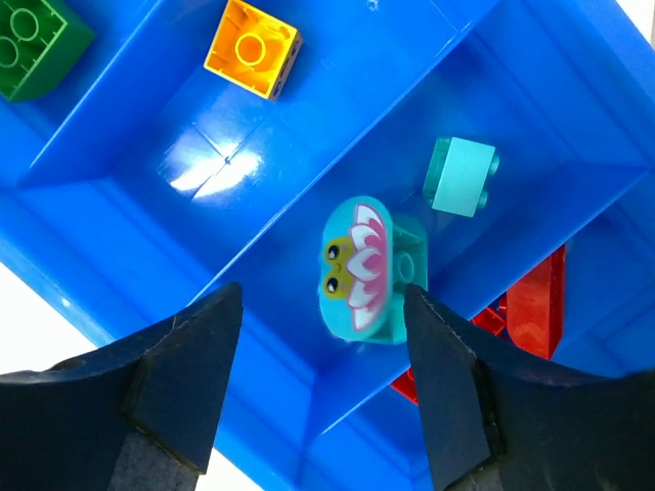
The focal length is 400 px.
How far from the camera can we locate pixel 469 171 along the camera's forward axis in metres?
0.171

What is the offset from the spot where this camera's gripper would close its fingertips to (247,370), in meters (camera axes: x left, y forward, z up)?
(0.036, 0.037, -0.041)

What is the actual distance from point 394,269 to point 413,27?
4.50 inches

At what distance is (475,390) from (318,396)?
149 millimetres

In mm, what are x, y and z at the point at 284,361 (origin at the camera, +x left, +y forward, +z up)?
(28, 217, -64)

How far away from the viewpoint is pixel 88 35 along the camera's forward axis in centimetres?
18.9

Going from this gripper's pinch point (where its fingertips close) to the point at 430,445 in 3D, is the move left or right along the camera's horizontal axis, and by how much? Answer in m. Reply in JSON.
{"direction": "right", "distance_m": 0.031}

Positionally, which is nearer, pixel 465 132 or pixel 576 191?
pixel 576 191

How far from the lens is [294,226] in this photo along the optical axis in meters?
0.214

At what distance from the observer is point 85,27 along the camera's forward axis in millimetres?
188

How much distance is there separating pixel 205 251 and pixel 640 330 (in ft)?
0.743

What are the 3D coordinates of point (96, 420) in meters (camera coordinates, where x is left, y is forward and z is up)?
(0.037, 0.062, -0.028)

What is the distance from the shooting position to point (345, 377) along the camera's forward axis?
0.204 m

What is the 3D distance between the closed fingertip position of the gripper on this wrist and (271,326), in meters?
0.089

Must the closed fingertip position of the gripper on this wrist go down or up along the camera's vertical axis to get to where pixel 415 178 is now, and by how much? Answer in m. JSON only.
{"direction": "up", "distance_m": 0.051}

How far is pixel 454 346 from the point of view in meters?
0.088

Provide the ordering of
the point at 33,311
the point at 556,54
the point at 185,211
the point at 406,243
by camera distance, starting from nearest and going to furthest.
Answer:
the point at 556,54 → the point at 406,243 → the point at 185,211 → the point at 33,311

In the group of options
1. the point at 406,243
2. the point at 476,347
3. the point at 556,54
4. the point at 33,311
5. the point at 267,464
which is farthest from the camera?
the point at 33,311

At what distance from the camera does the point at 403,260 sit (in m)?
0.176

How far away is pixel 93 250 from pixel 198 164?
0.069 meters

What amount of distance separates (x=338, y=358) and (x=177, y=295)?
0.313 feet

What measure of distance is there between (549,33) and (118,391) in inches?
6.06

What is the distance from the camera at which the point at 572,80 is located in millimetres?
139

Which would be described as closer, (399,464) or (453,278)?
(453,278)

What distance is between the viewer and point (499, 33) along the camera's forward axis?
0.504 feet

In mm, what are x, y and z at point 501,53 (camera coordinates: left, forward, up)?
(-69, 165, 79)

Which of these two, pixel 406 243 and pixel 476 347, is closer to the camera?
pixel 476 347
